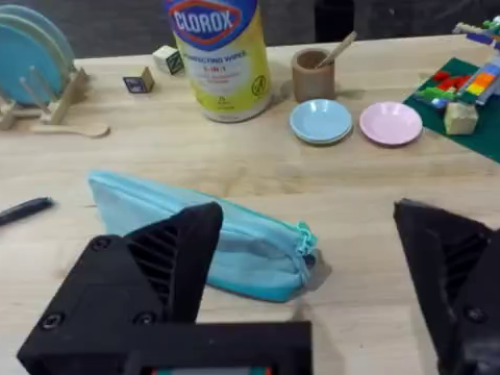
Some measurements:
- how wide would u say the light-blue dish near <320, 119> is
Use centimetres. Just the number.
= 7.9
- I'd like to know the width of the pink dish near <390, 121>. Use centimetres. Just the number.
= 7.9
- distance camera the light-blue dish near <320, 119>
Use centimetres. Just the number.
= 50.2
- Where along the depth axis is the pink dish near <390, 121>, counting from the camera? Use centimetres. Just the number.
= 49.9
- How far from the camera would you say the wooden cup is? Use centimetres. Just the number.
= 50.1
